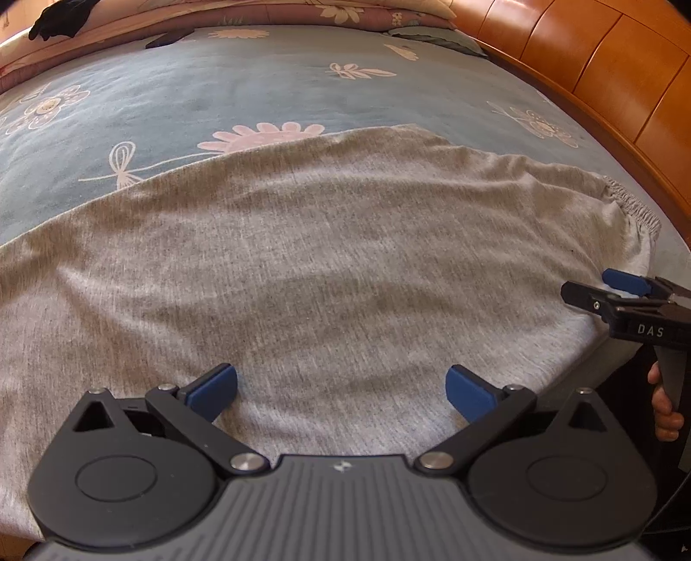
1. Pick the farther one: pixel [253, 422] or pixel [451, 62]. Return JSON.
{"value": "pixel [451, 62]"}
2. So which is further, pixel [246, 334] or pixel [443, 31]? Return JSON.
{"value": "pixel [443, 31]"}
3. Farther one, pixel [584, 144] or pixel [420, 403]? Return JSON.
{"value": "pixel [584, 144]"}
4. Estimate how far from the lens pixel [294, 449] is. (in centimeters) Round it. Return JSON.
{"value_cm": 13}
